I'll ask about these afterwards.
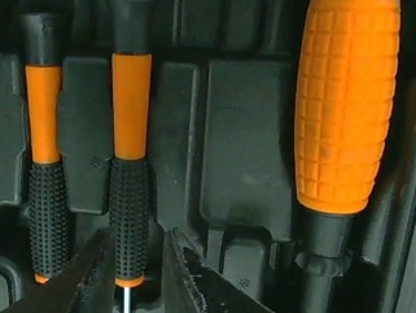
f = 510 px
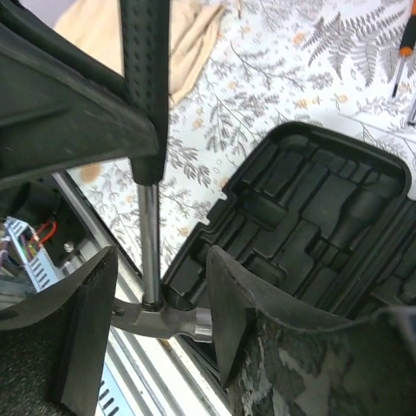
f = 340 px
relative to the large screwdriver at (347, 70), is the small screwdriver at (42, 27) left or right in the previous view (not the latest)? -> Left.
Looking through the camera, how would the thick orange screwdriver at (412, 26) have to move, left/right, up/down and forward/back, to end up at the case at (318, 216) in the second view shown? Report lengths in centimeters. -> Left: 11.1 centimetres, down: 19.9 centimetres and back: 2.4 centimetres.
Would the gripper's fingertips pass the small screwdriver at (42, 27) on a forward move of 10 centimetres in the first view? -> Yes.
